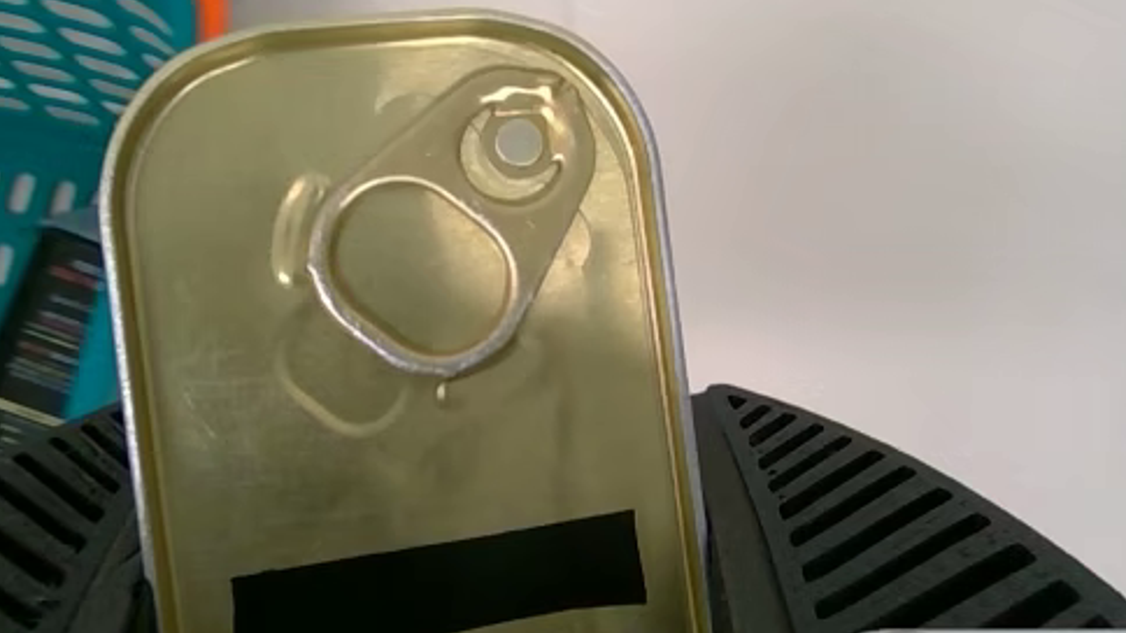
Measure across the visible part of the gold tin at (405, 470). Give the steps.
Real span ≈ 5.6 cm
Endpoints: (139, 503), (687, 437)
Apparent span = √((687 − 139)² + (503 − 437)²) = 552 px
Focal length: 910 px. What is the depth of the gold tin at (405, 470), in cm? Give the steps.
Depth = focal length × real span / apparent span = 910 × 5.6 / 552 = 9.2 cm
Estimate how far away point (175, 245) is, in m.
0.09
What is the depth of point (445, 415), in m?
0.09
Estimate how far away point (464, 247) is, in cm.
9.5
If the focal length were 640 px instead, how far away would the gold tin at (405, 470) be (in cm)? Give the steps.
Depth = focal length × real span / apparent span = 640 × 5.6 / 552 = 6.5 cm
